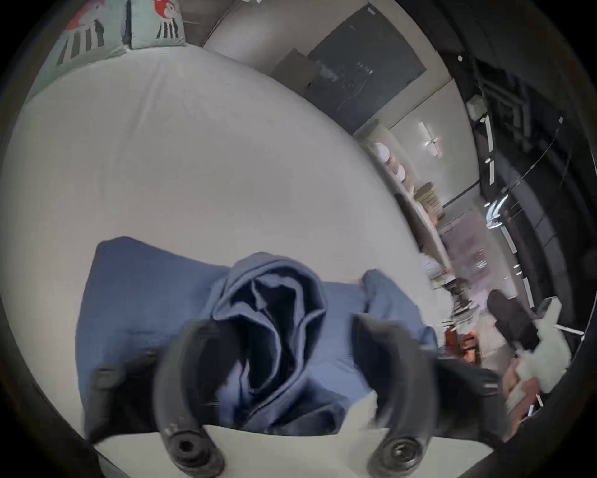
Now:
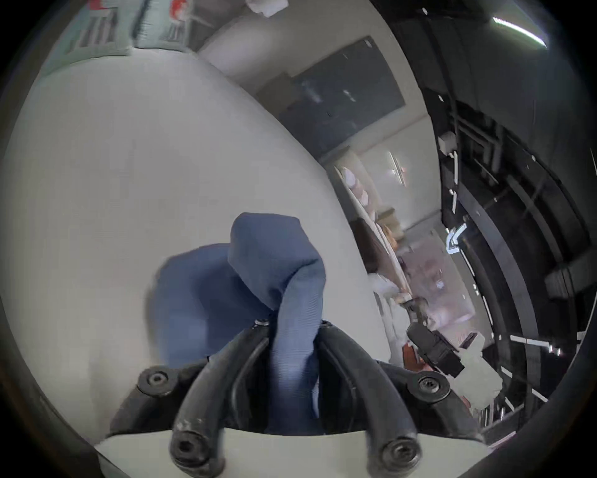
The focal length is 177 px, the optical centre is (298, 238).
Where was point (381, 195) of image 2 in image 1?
[417, 169]
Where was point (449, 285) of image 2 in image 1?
[491, 265]
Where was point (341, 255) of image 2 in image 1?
[392, 225]
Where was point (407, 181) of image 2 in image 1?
[442, 152]
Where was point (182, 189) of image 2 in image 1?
[200, 142]
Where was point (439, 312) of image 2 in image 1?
[480, 295]
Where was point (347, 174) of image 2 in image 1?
[380, 149]
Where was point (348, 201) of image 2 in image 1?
[386, 178]
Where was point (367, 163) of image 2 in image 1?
[399, 136]
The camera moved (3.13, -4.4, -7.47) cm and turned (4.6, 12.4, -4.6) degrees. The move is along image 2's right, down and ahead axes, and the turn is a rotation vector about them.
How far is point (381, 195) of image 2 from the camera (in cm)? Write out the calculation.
Match in image 1: (417, 169)
Lens distortion: too large to triangulate
Depth by eye: about 396.4 cm
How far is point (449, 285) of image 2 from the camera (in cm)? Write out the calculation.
Match in image 1: (491, 265)
Lens distortion: too large to triangulate
Depth by eye: about 519.7 cm
